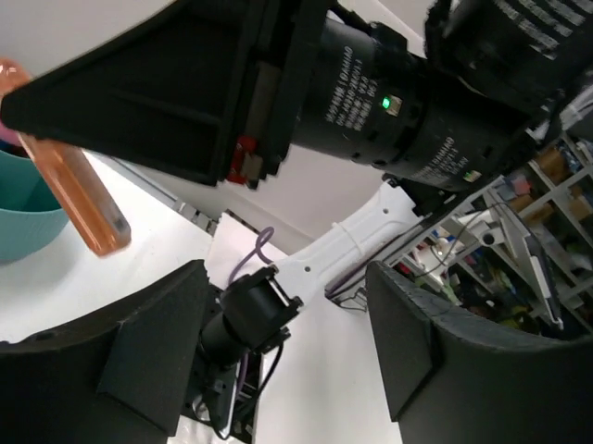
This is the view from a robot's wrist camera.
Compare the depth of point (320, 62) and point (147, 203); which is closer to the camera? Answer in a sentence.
That's point (320, 62).
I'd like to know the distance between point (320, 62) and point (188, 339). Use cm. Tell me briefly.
Approximately 11.1 centimetres.
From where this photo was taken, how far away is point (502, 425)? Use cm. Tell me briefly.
Approximately 5.5 centimetres.
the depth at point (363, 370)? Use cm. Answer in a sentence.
The camera is 68.4 centimetres from point (363, 370).
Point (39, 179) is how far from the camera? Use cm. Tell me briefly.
About 35.6 centimetres.
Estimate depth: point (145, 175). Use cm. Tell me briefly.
Maybe 63.2 centimetres.
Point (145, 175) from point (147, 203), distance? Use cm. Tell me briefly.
approx 8.3 centimetres
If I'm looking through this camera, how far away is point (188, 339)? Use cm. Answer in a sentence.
Its depth is about 12.3 centimetres.
